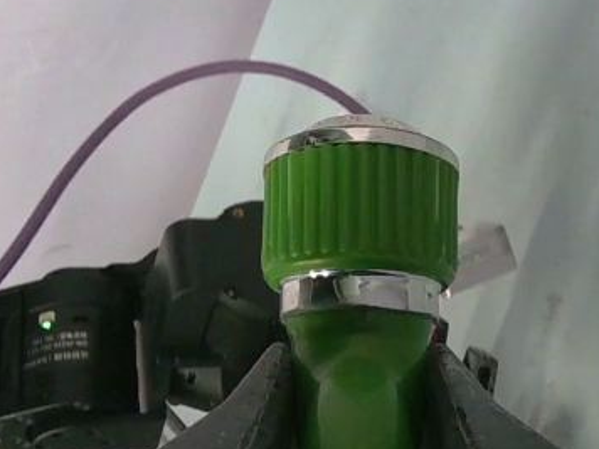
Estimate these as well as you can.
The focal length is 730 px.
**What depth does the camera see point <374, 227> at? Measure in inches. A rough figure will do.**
5 inches

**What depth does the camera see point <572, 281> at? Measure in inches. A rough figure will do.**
17 inches

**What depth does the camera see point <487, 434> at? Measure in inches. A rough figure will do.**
4 inches

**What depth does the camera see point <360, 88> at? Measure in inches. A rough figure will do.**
26 inches

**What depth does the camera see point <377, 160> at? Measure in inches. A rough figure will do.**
5 inches

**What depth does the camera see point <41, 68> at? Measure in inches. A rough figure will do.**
31 inches

